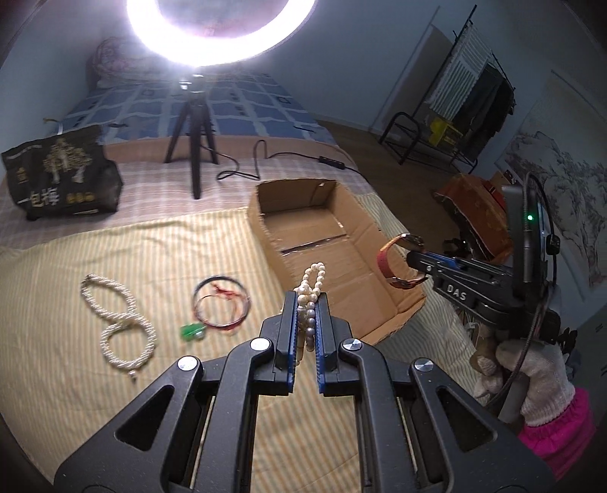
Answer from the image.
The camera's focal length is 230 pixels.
> Check: the spot at pixel (227, 289) nearer than 0.44 m to camera? Yes or no?
yes
> How far off is the spot at pixel (483, 255) from whoever took this picture?
About 1.31 m from the camera.
> depth from camera for the spot at pixel (283, 69)
About 1.34 m.
